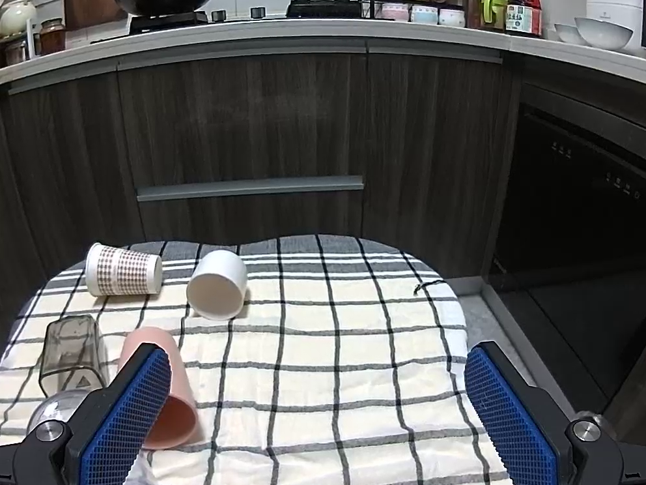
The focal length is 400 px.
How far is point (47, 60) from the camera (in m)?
0.75
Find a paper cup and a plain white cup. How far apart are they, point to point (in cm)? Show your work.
Paper cup: pixel (114, 270), depth ≈ 46.6 cm
Plain white cup: pixel (215, 291), depth ≈ 44.6 cm
Gap across the image ≈ 14.4 cm
Depth gap = 46.6 - 44.6 = 2.0 cm
Total distance = √(gap across the image² + depth gap²) = √(14.4² + 2.0²) = 14.5 cm
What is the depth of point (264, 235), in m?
1.06
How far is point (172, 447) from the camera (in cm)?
30.4
